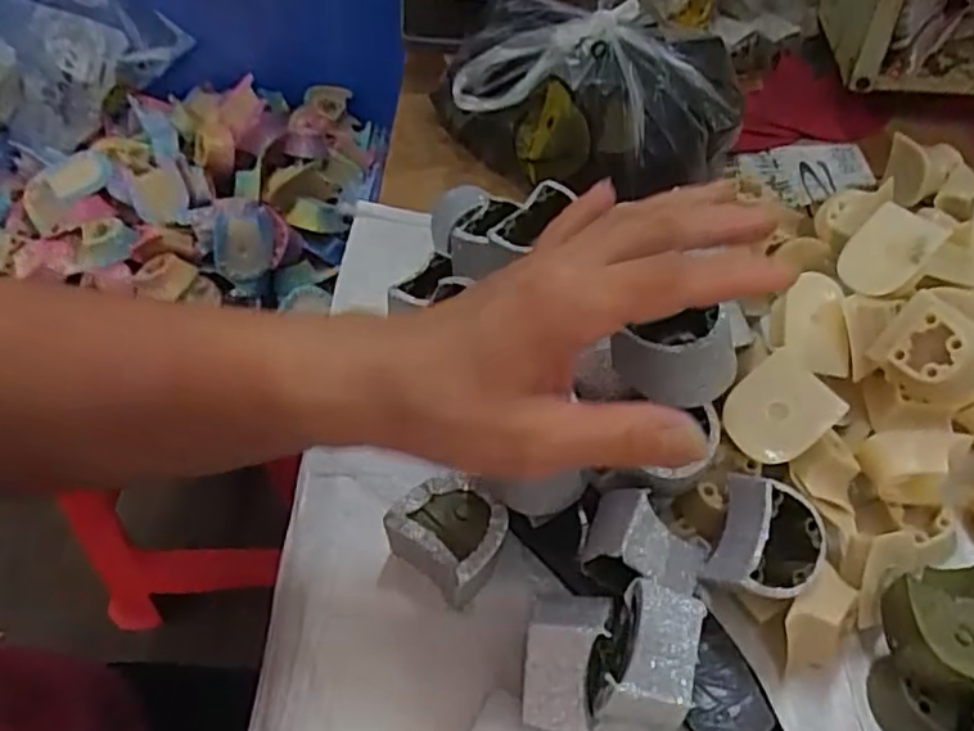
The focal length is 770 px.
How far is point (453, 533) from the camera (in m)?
0.336
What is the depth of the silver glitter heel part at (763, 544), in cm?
33.2
